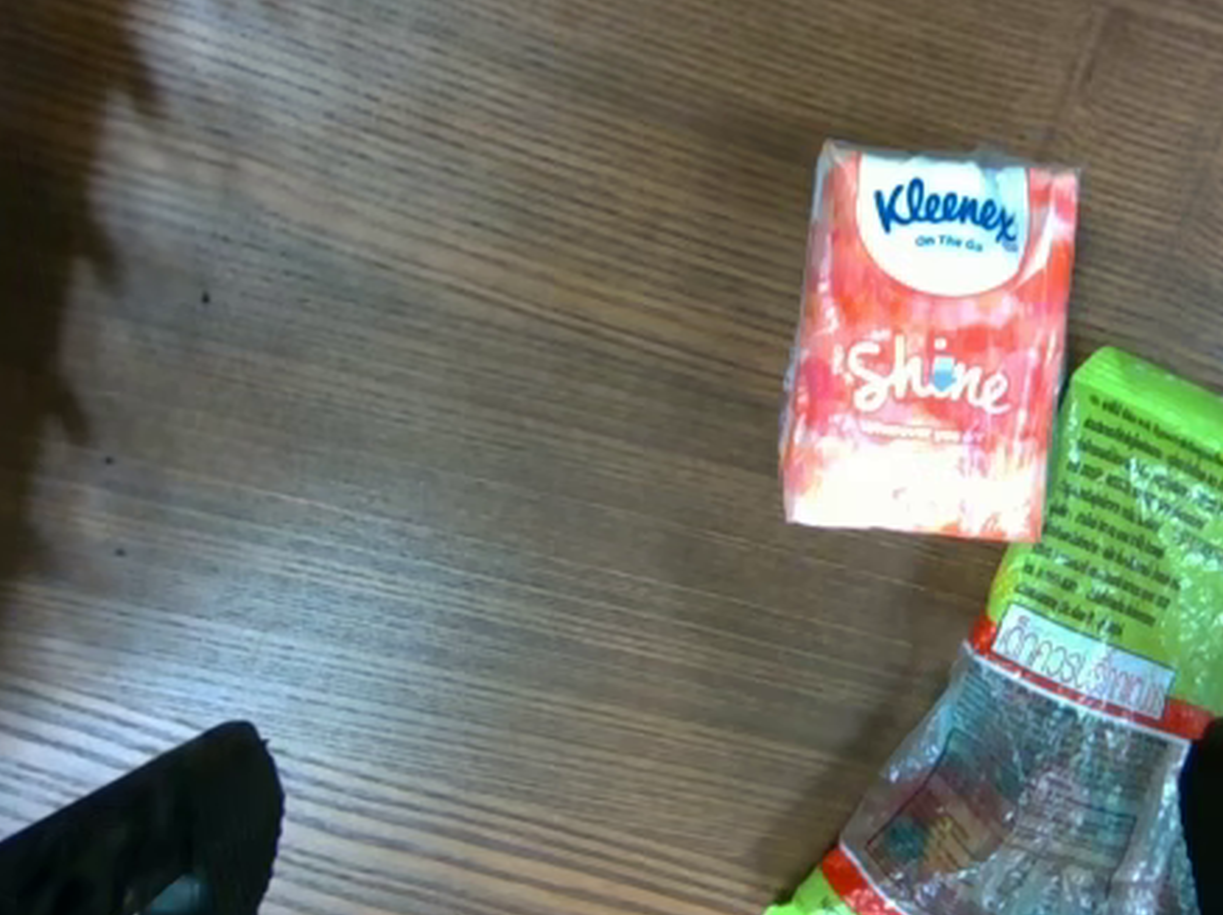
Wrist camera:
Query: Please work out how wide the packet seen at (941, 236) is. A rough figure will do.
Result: 5 cm
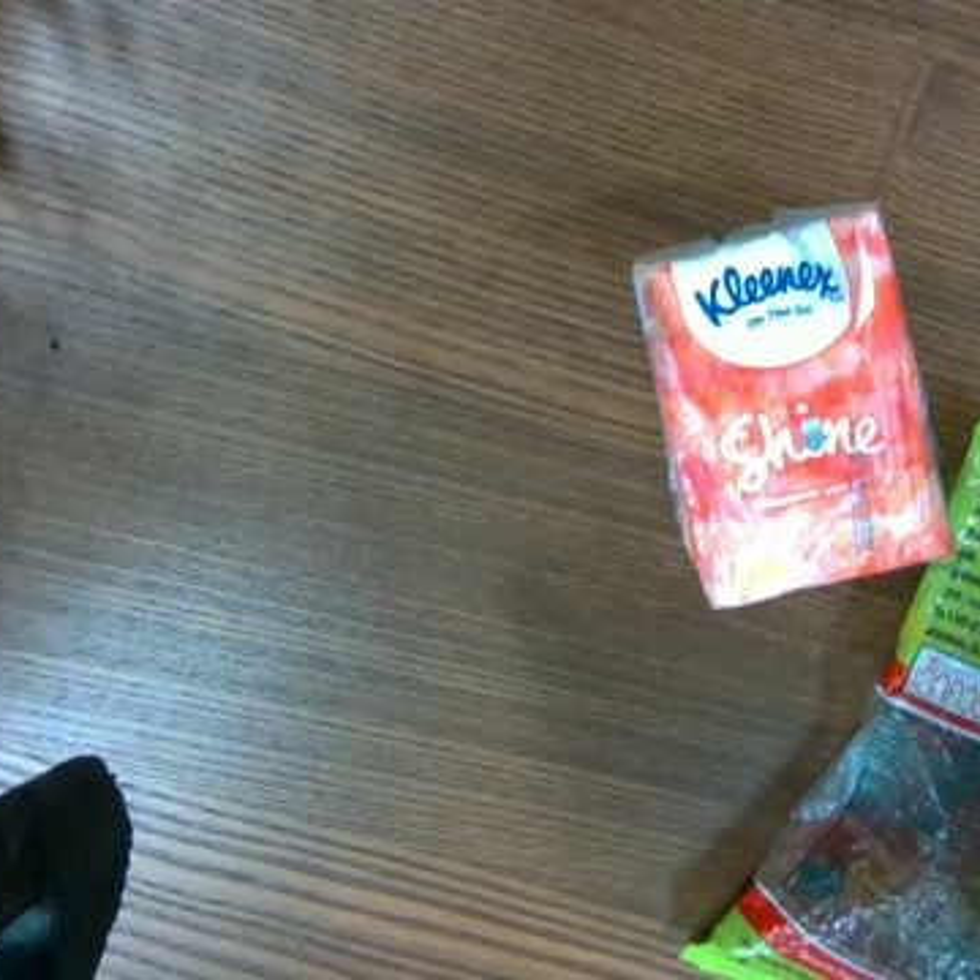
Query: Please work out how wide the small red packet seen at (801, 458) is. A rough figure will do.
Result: 5 cm
